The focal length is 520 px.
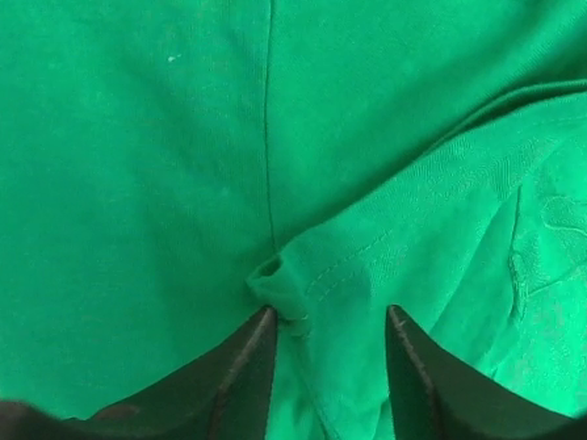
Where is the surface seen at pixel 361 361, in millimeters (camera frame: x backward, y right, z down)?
(-169, 23, 48)

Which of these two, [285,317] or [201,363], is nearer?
[201,363]

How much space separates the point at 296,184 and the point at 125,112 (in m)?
0.05

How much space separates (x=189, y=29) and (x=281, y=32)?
0.079ft

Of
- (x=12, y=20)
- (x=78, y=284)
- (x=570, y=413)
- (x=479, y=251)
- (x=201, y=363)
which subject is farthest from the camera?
(x=570, y=413)

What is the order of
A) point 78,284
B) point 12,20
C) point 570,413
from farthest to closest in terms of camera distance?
point 570,413
point 78,284
point 12,20

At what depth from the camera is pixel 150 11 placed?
131 millimetres

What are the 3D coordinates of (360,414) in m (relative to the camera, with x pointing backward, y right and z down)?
(-0.175, 0.023, 0.068)

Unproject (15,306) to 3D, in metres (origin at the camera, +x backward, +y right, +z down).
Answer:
(-0.142, -0.074, 0.023)

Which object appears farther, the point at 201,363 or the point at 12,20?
the point at 12,20

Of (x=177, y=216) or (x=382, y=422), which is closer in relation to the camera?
(x=177, y=216)

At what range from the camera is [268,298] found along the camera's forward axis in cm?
15.4

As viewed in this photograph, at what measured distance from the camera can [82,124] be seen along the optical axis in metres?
0.13

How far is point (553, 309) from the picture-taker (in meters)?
0.20

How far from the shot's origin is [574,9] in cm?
15.1

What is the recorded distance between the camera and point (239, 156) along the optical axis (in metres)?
0.15

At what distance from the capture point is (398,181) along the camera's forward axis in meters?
0.15

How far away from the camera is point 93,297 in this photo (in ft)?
0.48

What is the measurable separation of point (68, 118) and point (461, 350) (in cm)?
14.3

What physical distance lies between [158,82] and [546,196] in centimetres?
13.5

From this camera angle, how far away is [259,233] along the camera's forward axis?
153 mm

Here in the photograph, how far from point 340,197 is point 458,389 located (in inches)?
3.18

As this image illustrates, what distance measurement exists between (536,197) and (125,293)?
14.0 cm
